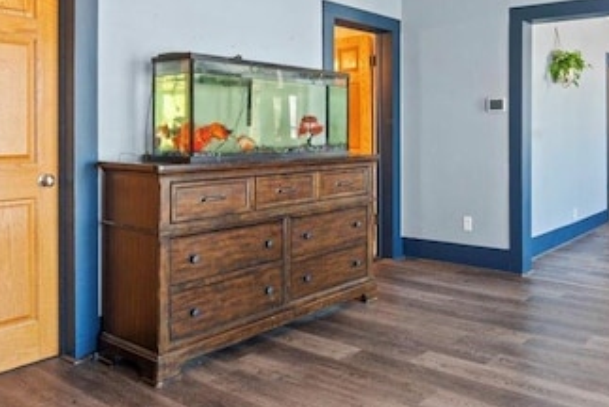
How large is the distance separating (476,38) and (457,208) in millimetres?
1396

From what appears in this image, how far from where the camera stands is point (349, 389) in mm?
2648

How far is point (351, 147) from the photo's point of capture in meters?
5.24

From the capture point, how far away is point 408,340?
125 inches

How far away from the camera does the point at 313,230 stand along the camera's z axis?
11.3ft

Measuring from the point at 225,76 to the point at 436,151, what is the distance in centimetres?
230

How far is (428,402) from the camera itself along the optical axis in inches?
97.5

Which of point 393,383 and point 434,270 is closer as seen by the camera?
point 393,383

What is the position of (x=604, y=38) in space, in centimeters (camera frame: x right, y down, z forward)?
(347, -189, 619)

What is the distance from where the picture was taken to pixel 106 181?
10.1 ft

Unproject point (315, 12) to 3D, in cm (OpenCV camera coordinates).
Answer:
(9, -138, 413)

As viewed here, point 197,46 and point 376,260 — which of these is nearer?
point 197,46

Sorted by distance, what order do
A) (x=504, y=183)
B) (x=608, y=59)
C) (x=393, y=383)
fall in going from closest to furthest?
1. (x=393, y=383)
2. (x=504, y=183)
3. (x=608, y=59)

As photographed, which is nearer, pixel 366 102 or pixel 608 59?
pixel 366 102

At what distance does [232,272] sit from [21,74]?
1356mm

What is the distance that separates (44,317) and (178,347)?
0.74 meters

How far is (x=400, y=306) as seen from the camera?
3744mm

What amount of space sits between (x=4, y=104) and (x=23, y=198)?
1.45 ft

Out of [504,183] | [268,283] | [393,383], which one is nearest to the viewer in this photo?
[393,383]

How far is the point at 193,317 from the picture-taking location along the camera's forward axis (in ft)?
9.48

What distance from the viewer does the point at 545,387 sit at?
100 inches

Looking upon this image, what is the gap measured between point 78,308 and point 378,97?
290 centimetres

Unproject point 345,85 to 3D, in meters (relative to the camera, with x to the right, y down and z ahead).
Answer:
(0.29, -0.79, 3.88)
